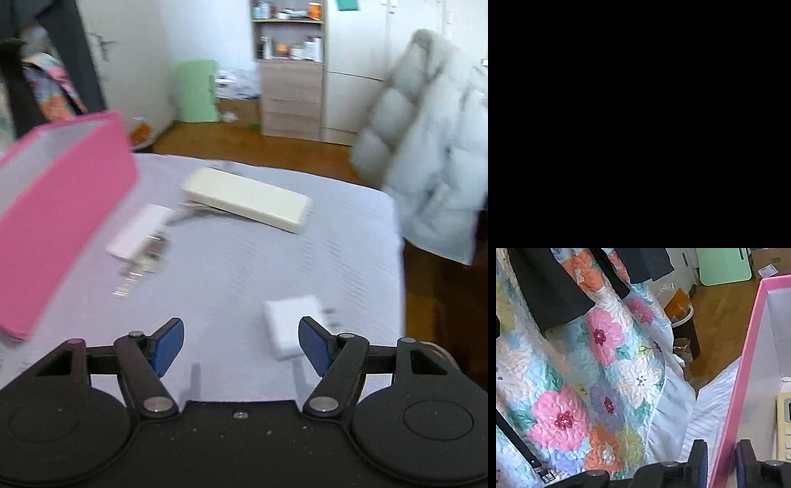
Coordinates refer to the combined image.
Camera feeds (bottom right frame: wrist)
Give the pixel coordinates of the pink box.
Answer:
(755, 406)

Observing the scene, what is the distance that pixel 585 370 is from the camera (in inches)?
36.86

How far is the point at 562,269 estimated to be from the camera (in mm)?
841

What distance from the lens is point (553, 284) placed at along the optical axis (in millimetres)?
813

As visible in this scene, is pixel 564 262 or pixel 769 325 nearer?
pixel 769 325

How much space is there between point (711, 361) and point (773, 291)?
143.4 cm

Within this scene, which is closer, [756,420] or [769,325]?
[756,420]

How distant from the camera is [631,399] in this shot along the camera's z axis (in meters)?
1.049

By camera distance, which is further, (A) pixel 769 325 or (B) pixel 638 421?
(B) pixel 638 421

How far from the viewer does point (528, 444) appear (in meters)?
0.723

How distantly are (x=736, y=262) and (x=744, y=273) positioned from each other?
10.1 cm

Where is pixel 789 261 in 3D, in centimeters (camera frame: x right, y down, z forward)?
(87.9, -67.5, 191.1)

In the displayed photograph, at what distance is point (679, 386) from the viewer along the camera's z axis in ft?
3.838

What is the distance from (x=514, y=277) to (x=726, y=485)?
0.773m

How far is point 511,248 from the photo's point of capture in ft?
2.521

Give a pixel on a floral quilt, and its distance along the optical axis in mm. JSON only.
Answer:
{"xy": [554, 383], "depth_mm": 726}

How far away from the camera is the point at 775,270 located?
79.17 inches

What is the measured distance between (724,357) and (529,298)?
111.2 centimetres

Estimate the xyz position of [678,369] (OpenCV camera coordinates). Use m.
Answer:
(0.126, 0.004, 1.224)
